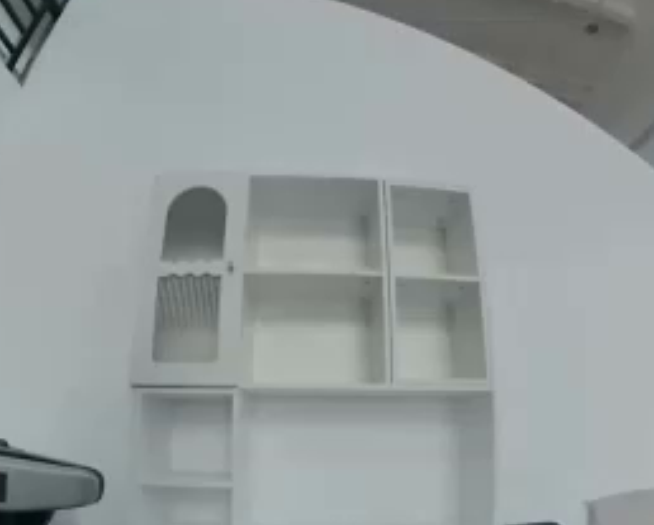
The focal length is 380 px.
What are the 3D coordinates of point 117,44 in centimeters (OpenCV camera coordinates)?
(-109.9, -124.0, 190.8)

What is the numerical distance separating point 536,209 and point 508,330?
57.6 cm

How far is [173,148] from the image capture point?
157.6cm

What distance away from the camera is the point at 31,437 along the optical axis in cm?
107.3

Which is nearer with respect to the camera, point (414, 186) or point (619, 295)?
point (414, 186)

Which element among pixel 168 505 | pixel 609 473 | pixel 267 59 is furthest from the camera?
pixel 267 59

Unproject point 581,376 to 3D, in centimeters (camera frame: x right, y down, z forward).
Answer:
(98.6, 38.6, 125.9)

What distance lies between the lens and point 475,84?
1.840 meters

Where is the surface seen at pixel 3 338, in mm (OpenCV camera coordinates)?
(-1281, 221, 1229)

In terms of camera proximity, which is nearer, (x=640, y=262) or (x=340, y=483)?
(x=340, y=483)

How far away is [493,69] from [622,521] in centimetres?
215.9

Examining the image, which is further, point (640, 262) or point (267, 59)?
point (267, 59)

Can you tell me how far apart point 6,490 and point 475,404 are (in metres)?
1.160

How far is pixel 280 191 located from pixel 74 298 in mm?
860

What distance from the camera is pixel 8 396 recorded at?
3.718ft

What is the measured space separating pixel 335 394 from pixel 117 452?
77.5cm

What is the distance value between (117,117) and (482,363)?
1813mm

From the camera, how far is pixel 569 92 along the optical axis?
352.2 cm

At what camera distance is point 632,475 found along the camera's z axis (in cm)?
111.0

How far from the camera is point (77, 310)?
4.187 ft

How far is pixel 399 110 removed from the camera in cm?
170.4

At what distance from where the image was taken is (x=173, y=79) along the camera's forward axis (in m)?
1.756

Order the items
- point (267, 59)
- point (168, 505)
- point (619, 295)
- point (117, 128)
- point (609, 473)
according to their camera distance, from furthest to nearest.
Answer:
1. point (267, 59)
2. point (117, 128)
3. point (619, 295)
4. point (609, 473)
5. point (168, 505)
